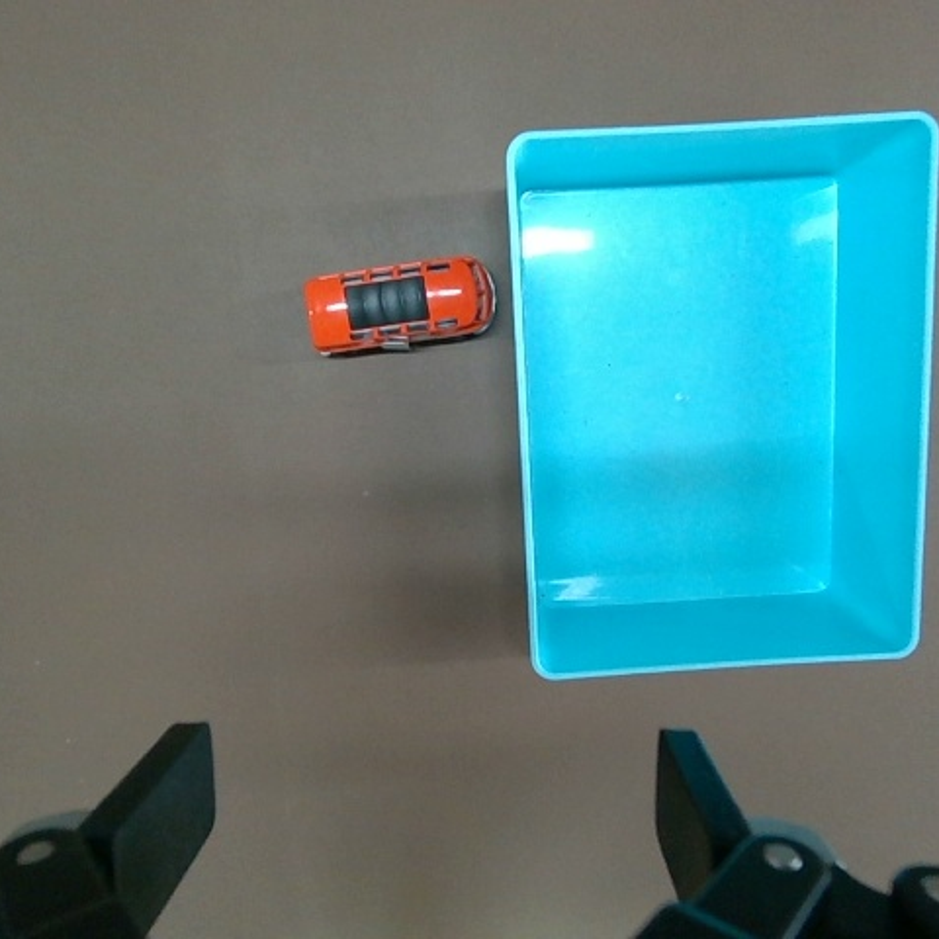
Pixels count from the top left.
The box at [722, 128] remains still. In the picture, must the bus at [403, 306] travel down or up to get to it? Answer: Up.
The camera is staying still. Which way should the box at [722, 128] move so it's centred from side to side in the photo? Answer: Left.
Which horizontal side of the bus at [403, 306] does the robot's hand occupy in the photo? Answer: Right.
Does moving the gripper forward 480 millimetres result in the fingertips stopping short of the box at [722, 128]? Return a boolean. Answer: False
